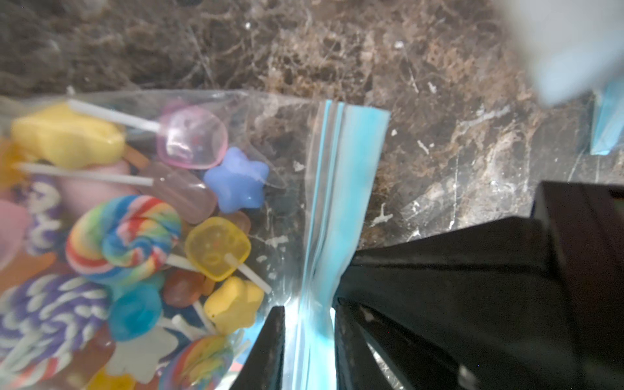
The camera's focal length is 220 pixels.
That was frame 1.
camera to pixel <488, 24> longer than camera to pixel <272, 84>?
Yes
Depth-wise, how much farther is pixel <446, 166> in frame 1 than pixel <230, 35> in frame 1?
4.5 cm
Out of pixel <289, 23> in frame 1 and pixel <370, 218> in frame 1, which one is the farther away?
Pixel <370, 218> in frame 1
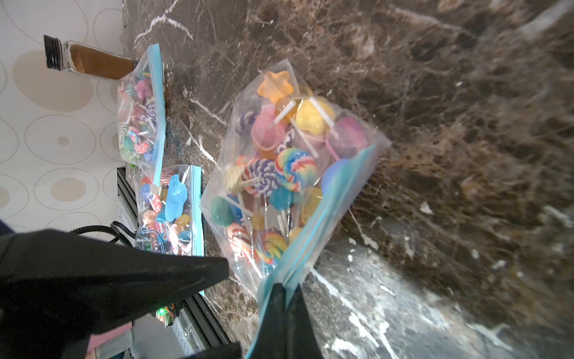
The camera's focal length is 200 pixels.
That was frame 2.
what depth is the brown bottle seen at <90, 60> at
31.4 cm
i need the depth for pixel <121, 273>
8.5 cm
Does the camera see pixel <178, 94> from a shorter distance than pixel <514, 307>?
No
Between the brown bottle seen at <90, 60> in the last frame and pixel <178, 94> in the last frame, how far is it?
19.2 cm
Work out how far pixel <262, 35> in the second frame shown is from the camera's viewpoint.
15.6 cm
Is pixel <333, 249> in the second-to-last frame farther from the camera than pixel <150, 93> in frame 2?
No
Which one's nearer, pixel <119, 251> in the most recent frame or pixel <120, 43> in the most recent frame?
Pixel <119, 251> in the most recent frame
